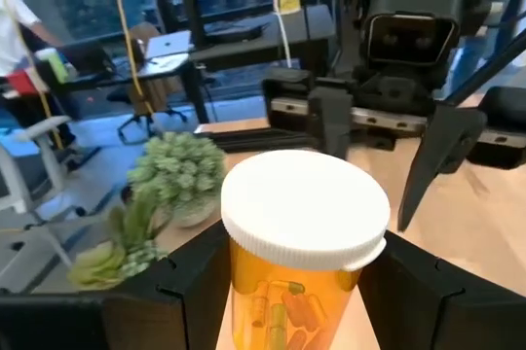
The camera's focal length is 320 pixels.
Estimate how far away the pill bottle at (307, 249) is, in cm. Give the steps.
Physical size ≈ 4.0 cm
Endpoints: (230, 249), (383, 249)
Apparent size = 383 − 230 = 153 px
Distance = focal length × physical size / apparent size = 320 × 4.0 / 153 = 8.4 cm
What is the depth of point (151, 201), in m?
0.41
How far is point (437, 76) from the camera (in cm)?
19.7
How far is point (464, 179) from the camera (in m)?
0.49
